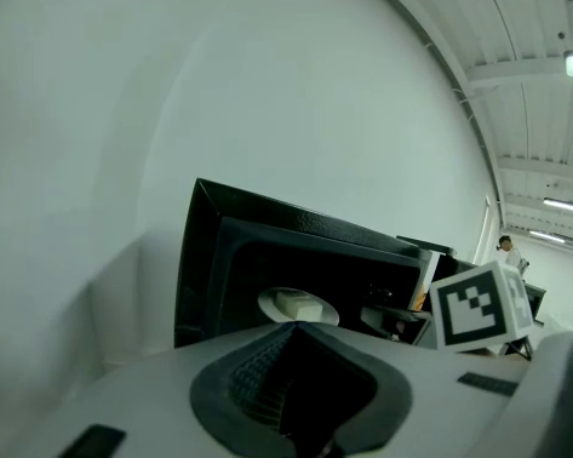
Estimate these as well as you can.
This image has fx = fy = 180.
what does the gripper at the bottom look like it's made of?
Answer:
it looks like it's made of black plastic or rubber.
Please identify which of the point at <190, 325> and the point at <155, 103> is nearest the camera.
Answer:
point at <190, 325>
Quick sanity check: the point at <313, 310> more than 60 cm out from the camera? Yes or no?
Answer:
no
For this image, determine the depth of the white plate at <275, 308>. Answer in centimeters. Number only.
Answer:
29.2
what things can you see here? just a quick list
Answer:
black box, plate with a pale block, marker cube, gripper, person
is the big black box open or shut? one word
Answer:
open
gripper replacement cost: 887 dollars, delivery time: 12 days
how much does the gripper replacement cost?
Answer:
the gripper replacement costs 887 dollars.
